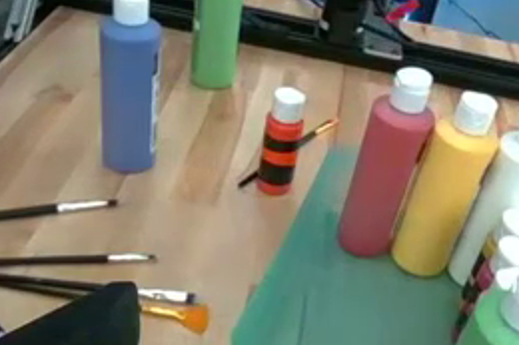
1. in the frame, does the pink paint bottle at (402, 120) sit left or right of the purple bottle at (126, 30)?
Right
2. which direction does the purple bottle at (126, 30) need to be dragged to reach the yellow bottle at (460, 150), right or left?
Right
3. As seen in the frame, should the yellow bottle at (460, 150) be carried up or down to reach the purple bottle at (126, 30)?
Up
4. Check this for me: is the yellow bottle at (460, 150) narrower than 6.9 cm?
Yes
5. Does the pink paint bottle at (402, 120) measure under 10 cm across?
Yes
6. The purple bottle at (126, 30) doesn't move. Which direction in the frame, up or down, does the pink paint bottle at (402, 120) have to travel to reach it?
Up
